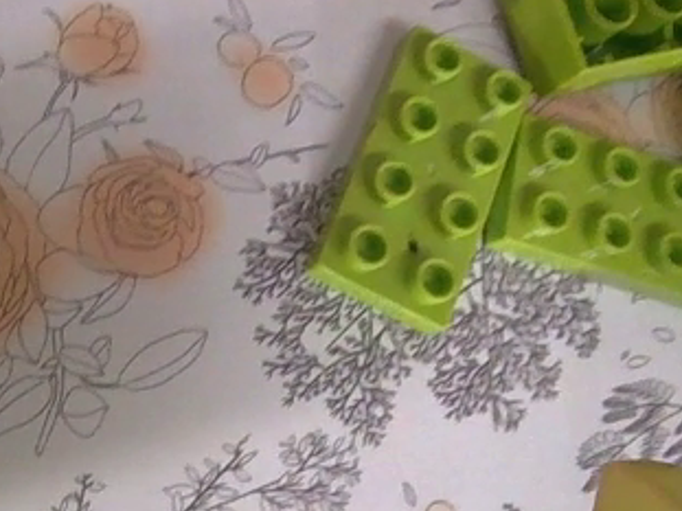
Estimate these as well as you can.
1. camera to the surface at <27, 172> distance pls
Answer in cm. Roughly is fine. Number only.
17
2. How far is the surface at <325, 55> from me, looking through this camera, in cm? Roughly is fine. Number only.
20
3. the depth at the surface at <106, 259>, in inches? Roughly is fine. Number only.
7
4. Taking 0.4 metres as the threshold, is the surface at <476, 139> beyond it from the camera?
No.
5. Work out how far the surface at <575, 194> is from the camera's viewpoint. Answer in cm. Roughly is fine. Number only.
20
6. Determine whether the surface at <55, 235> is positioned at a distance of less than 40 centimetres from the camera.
Yes.
